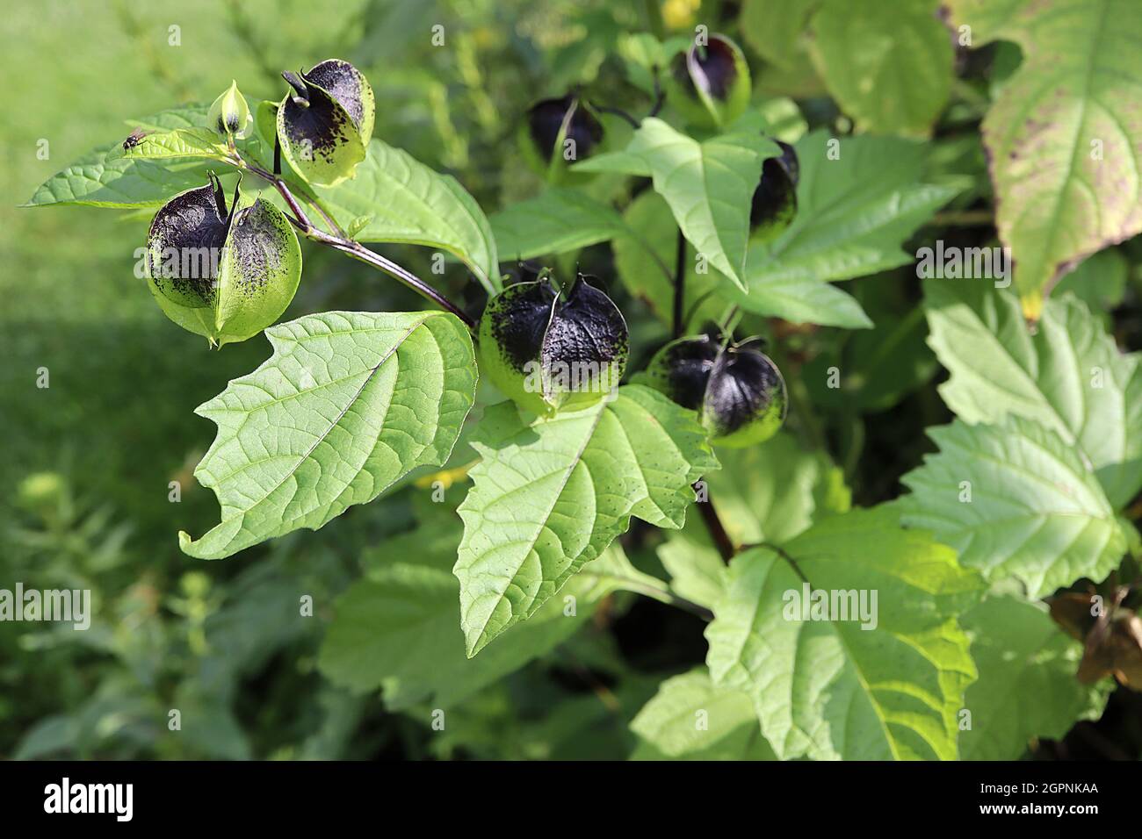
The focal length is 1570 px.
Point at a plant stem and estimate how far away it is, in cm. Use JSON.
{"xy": [353, 246], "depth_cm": 30.9}
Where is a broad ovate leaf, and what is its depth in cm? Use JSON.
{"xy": [331, 421], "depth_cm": 29.7}
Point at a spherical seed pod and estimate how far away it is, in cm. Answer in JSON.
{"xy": [221, 264], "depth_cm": 28.0}
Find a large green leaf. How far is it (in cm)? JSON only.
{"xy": [427, 622], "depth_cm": 42.2}
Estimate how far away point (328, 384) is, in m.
0.300
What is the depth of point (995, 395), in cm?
41.8
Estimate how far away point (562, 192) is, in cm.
38.4
